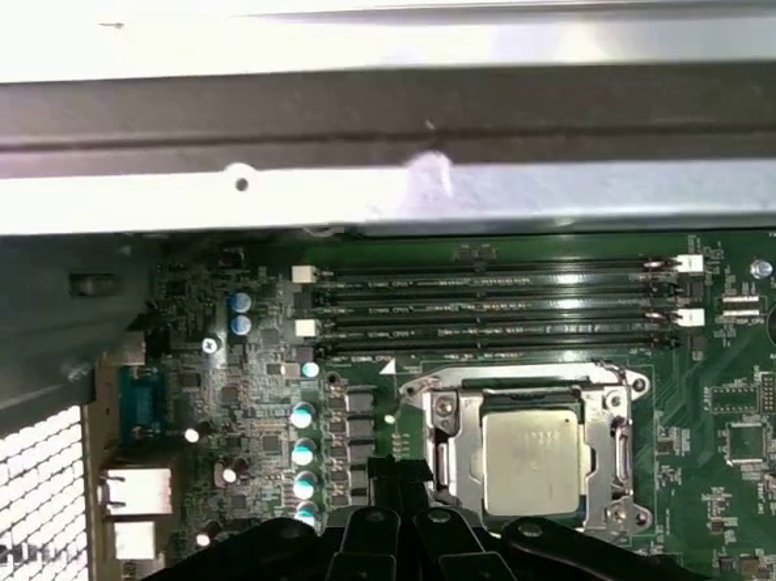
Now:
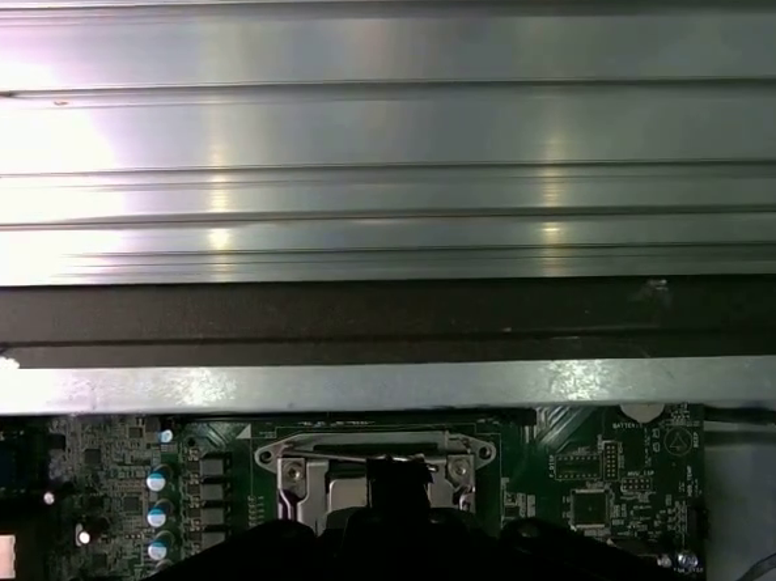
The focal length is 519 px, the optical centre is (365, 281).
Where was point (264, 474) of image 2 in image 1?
[411, 410]
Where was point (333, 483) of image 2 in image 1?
[486, 417]
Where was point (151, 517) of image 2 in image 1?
[296, 455]
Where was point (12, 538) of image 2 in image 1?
[167, 472]
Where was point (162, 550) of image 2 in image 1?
[309, 489]
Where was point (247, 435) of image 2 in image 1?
[391, 370]
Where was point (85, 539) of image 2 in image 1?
[230, 477]
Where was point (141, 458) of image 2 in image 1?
[280, 396]
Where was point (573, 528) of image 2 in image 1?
[730, 463]
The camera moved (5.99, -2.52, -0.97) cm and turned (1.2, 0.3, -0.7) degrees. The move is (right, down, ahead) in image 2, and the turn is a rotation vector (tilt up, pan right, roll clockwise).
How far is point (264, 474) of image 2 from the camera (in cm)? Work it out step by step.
Same point in image 1: (411, 410)
Lens distortion: small
Without the rotation = (411, 410) rotated by (-1.2, -0.3, 0.7) degrees = (407, 422)
Shift in x = 407 - 264 = 143 px
Pixels from centre = 407 - 365 = 42 px
Depth = (focal length * move right - pixels from centre * move ahead) / shift = (519 * 5.99 - 42 * (-0.97)) / 143 = (3108.81 - (-40.74)) / 143 = 3149.55 / 143 = 22.0 cm
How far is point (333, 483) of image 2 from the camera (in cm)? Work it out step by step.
Same point in image 1: (486, 417)
Lens distortion: small
Without the rotation = (486, 417) rotated by (-1.2, -0.3, 0.7) degrees = (482, 430)
Shift in x = 482 - 333 = 149 px
Pixels from centre = 482 - 365 = 117 px
Depth = (focal length * move right - pixels from centre * move ahead) / shift = (519 * 5.99 - 117 * (-0.97)) / 149 = (3108.81 - (-113.49)) / 149 = 3222.3 / 149 = 21.6 cm
